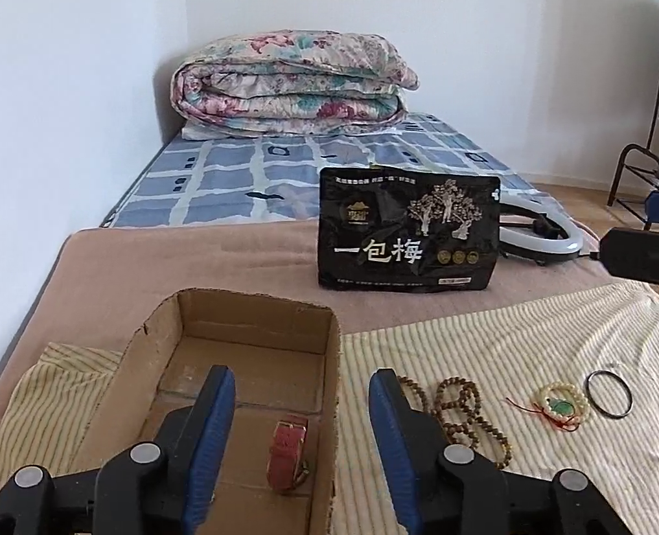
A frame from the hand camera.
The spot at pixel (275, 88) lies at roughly 109.1 cm from the camera.
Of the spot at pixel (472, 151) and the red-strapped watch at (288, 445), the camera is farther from the spot at pixel (472, 151).
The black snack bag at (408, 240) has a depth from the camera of 49.3 cm.
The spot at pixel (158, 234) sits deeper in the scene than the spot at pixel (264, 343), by 18.6 cm.
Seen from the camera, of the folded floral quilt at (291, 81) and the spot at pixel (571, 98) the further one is the spot at pixel (571, 98).
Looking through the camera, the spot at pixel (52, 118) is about 47.3 cm away.
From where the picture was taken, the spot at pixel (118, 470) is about 6.7 cm away.
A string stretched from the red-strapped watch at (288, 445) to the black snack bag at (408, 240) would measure 31.1 cm.
